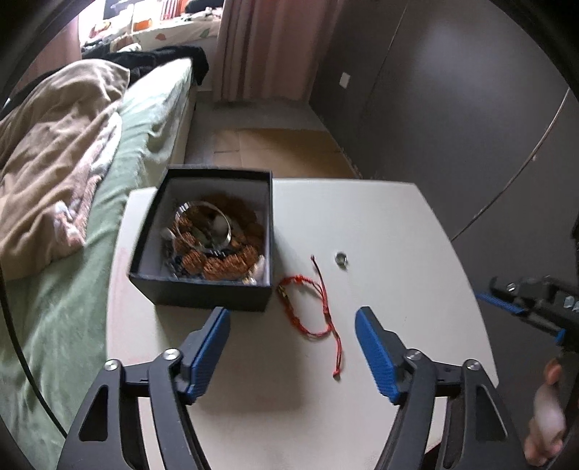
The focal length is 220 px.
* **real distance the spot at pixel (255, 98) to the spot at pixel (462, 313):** 1.60m.
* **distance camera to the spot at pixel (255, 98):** 1.25m.
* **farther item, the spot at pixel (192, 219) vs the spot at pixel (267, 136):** The spot at pixel (267, 136).
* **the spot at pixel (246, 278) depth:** 0.18m.
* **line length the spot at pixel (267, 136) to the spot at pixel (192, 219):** 1.09m.
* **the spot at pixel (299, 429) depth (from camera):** 0.14m.
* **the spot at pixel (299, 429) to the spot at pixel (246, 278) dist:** 0.14m.
